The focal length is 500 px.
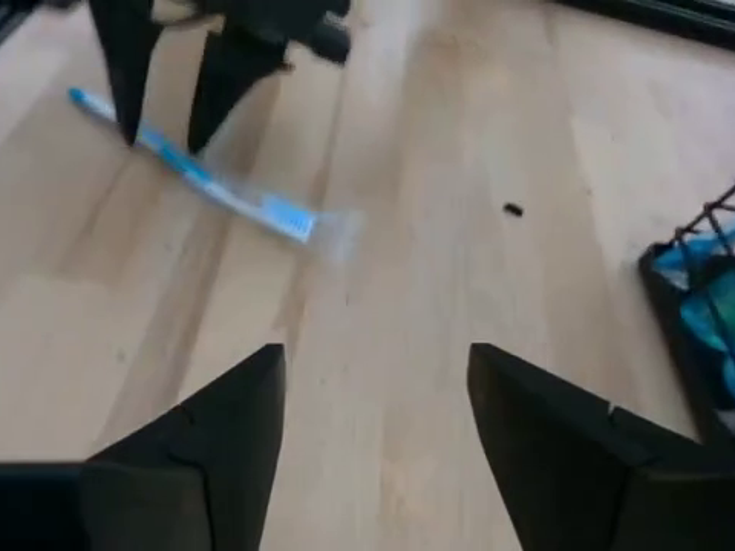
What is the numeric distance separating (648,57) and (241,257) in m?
0.494

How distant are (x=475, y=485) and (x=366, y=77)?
0.998 feet

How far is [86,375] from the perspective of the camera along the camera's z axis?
20.6cm

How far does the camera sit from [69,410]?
196mm

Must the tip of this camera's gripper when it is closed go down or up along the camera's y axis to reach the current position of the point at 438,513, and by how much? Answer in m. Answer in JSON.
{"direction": "down", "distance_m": 0.083}

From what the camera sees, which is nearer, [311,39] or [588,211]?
[311,39]

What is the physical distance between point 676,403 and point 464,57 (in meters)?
0.320

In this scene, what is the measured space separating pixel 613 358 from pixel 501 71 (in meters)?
0.277

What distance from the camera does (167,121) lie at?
1.011 ft

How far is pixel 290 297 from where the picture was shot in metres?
0.256

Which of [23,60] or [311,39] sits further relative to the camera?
[23,60]

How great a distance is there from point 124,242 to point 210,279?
0.164ft

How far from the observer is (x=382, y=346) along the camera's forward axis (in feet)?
0.830

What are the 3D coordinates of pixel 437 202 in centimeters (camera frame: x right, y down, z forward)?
(4.4, -4.7, 32.5)

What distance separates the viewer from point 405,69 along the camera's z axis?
16.07 inches

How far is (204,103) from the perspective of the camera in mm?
278

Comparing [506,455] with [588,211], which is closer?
[506,455]

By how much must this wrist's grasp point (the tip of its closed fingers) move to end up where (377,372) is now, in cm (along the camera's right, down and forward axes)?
(0.3, 2.9, 13.4)

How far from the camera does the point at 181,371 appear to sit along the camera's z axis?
0.717 feet

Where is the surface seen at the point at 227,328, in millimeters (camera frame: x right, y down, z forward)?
(-69, 26, 236)

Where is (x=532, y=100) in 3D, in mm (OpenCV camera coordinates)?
(138, -148, 427)

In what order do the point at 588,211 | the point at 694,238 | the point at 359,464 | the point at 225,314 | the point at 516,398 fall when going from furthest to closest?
the point at 588,211 → the point at 694,238 → the point at 225,314 → the point at 359,464 → the point at 516,398

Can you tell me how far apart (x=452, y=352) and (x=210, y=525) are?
213mm

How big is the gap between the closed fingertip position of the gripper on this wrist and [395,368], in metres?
0.142

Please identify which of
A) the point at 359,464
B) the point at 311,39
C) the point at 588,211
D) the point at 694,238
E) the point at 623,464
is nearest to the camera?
the point at 623,464

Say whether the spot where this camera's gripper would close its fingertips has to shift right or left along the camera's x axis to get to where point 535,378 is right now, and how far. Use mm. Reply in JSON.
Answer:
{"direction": "right", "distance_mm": 27}

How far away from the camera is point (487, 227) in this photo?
32.3cm
